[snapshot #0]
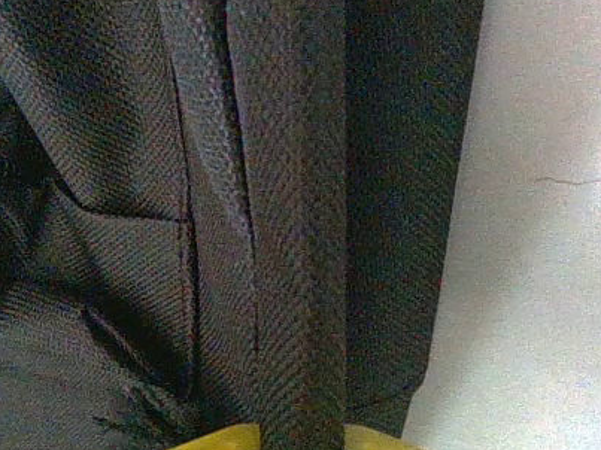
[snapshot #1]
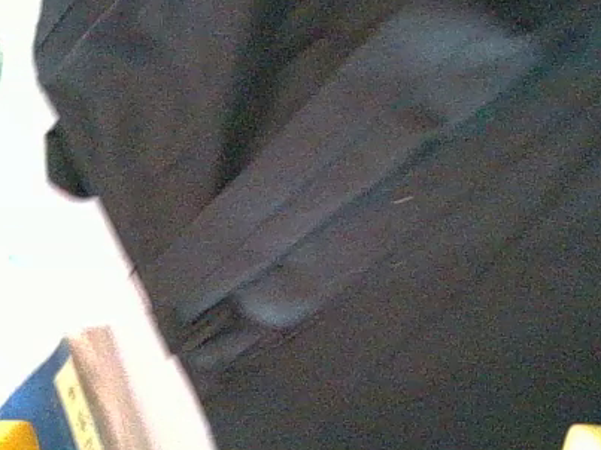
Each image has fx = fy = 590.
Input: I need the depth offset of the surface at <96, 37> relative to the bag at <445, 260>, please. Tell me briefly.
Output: Approximately 0.072 m.
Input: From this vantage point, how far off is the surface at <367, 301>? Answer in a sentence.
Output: Its depth is about 0.236 m.
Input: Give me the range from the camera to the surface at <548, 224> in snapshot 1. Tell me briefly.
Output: Approximately 0.201 m.
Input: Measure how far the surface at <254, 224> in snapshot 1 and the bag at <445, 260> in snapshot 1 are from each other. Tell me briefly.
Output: Around 0.081 m, point to point.
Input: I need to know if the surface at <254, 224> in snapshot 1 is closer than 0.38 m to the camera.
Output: Yes
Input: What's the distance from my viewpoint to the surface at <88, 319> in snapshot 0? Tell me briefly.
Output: 0.124 m or so.
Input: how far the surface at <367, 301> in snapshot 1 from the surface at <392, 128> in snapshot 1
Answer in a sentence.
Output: My estimate is 0.069 m.
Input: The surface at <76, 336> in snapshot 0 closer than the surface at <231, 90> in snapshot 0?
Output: No
